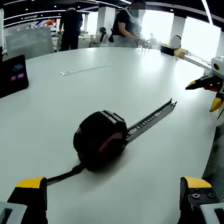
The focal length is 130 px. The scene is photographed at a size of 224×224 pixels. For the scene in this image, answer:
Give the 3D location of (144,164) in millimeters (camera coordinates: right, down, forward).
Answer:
(60, 99, 216)

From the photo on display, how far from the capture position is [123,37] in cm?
151.2

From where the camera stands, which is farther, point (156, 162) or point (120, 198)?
point (156, 162)

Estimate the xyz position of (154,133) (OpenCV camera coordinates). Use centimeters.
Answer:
(10.0, 5.0, 28.5)

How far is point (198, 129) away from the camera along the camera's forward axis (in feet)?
1.03

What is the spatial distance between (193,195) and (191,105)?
457mm

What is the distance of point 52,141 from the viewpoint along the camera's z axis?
0.24 m

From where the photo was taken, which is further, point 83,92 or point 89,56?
point 89,56

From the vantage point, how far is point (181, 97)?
1.565 ft

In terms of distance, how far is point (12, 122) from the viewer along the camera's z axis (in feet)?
0.86

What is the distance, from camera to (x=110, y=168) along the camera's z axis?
20.5 centimetres

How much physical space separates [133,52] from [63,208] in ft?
4.47

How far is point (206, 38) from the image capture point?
123.46 inches

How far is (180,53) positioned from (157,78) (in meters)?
1.71

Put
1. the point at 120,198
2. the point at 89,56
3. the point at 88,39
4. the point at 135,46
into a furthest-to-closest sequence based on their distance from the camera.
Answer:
1. the point at 88,39
2. the point at 135,46
3. the point at 89,56
4. the point at 120,198

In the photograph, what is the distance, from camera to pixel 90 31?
5247mm

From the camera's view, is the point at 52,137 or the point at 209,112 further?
the point at 209,112

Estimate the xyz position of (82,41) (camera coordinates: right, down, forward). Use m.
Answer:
(-0.905, -2.131, 3.281)

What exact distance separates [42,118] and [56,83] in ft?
0.69

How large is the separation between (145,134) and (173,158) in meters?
0.09

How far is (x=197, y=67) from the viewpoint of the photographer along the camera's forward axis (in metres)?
1.40

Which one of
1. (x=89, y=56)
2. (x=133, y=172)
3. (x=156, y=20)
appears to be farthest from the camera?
(x=156, y=20)
